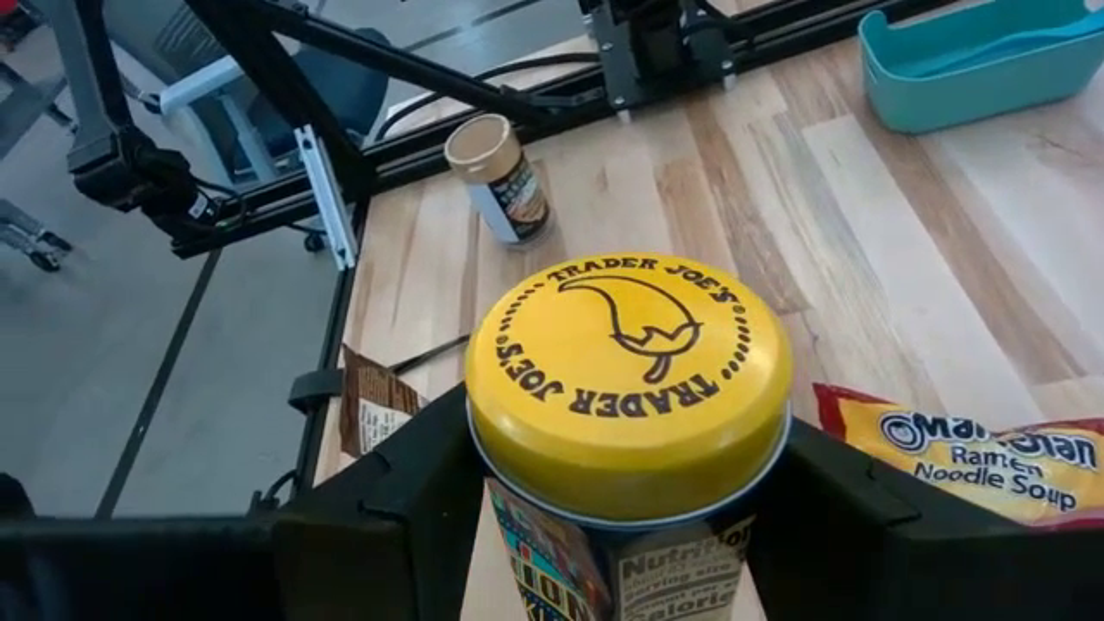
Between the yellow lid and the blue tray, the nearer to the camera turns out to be the yellow lid.
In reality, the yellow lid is 4cm wide.
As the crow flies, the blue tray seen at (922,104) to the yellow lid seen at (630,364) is 46cm.
